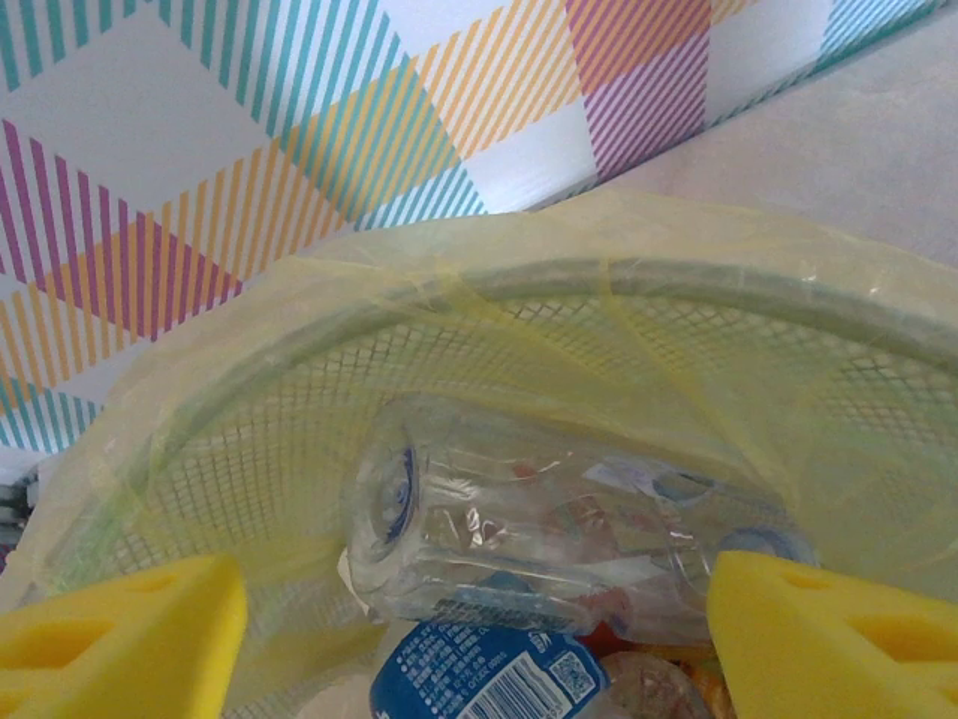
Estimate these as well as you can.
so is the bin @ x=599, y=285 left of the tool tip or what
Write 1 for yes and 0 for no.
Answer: 0
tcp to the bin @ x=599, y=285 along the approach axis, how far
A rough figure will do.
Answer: Roughly 4 centimetres
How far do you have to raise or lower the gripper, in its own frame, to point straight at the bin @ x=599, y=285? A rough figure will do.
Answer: Up by 3 centimetres
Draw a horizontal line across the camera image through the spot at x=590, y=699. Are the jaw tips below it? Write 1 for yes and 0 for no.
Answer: 0
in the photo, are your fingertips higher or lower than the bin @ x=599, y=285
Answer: Lower
